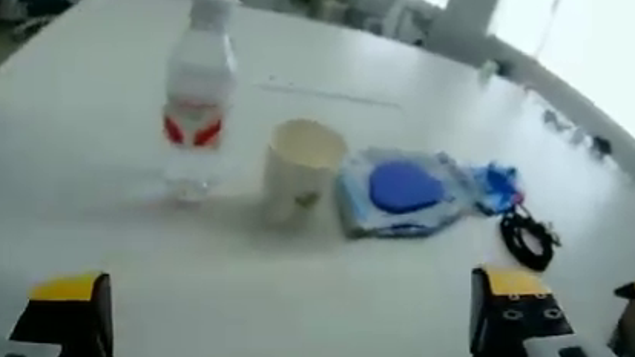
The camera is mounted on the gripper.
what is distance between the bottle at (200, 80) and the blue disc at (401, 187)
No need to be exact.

about 26 centimeters

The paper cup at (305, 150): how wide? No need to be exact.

about 5 centimeters

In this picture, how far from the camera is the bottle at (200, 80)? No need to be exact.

about 22 centimeters

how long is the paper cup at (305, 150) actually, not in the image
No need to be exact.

about 9 centimeters

